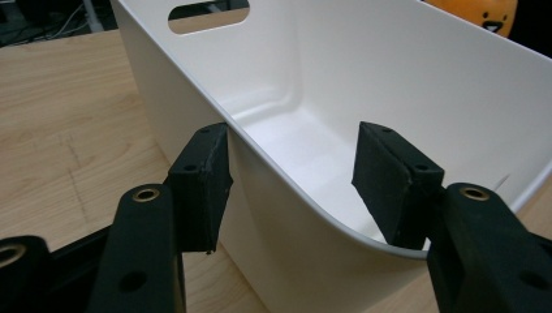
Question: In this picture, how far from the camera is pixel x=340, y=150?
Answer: ~28.8 cm

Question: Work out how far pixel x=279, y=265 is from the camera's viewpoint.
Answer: ~12.9 cm

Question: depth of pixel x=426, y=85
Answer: ~24.8 cm

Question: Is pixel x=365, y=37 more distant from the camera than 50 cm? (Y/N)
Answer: N

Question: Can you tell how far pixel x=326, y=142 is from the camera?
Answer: ~29.5 cm

